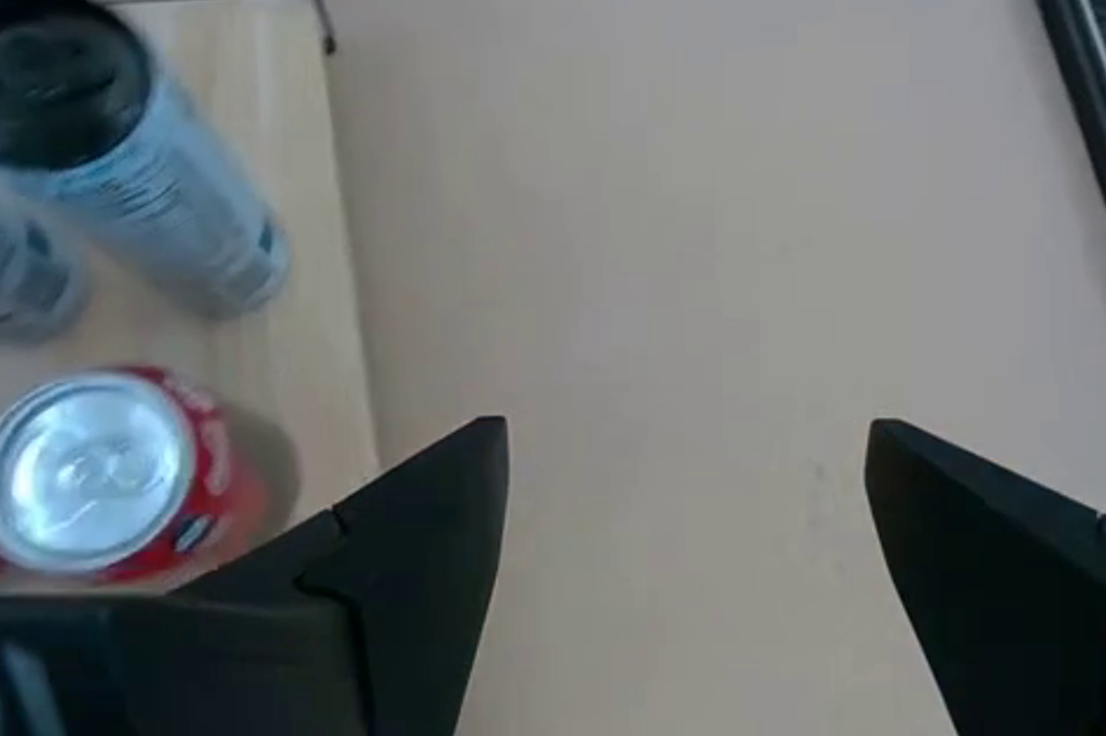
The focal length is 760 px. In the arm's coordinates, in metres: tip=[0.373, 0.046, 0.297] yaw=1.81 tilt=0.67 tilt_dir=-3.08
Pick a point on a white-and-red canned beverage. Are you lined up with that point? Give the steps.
White-and-red canned beverage: at (120, 489)
Spot straight below the gripper: (557, 526)
Gap right in the picture ≈ -0.127 m
Gap up in the picture ≈ 0.001 m
Picture right, in the arm's axes = (cos(yaw), sin(yaw)) = (cos(1.81), sin(1.81)) = (-0.237, 0.972)
Picture up, in the arm's axes = (-sin(yaw), cos(yaw)) = (-0.972, -0.237)
Move = gap right × picture right + gap up × picture up = -0.127 × (-0.237, 0.972) + 0.001 × (-0.972, -0.237) = (0.029, -0.124) m
Goal = tip + move = (0.373, 0.046) + (0.029, -0.124) = (0.402, -0.078) m
Distance to move = √(0.029² + (-0.124)²) = 0.127 m
Lined up (within 0.02 m)? 0.127 ≥ 0.02, so no
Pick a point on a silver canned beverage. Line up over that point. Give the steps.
Silver canned beverage: at (57, 96)
Spot straight below the gripper: (557, 526)
Gap right in the picture ≈ -0.146 m
Gap up in the picture ≈ 0.097 m
Picture right, in the arm's axes = (cos(yaw), sin(yaw)) = (cos(1.81), sin(1.81)) = (-0.237, 0.972)
Picture up, in the arm's axes = (-sin(yaw), cos(yaw)) = (-0.972, -0.237)
Move = gap right × picture right + gap up × picture up = -0.146 × (-0.237, 0.972) + 0.097 × (-0.972, -0.237) = (-0.060, -0.165) m
Goal = tip + move = (0.373, 0.046) + (-0.060, -0.165) = (0.313, -0.119) m
Distance to move = √((-0.060)² + (-0.165)²) = 0.176 m
Already lined up (within 0.02 m)? 0.176 ≥ 0.02, so no
